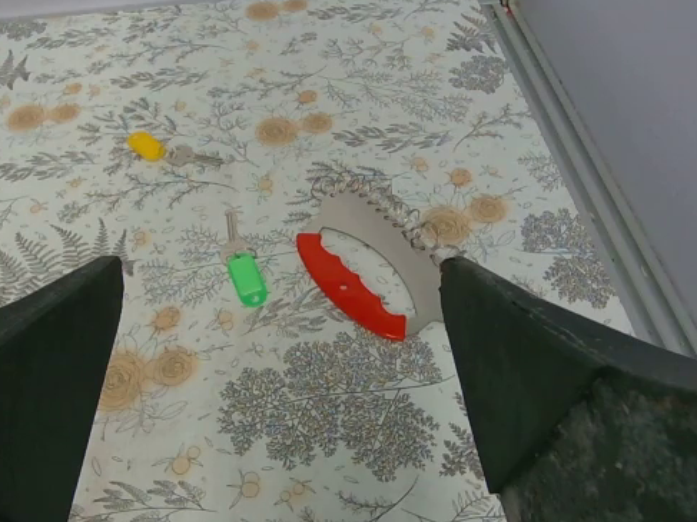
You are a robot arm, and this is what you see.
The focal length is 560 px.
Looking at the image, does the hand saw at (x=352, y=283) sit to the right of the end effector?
Yes.
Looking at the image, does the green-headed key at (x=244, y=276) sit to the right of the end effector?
No.
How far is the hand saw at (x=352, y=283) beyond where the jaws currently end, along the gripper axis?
14.3 centimetres in the pointing direction.
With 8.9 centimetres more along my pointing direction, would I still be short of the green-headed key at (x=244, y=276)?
Yes.
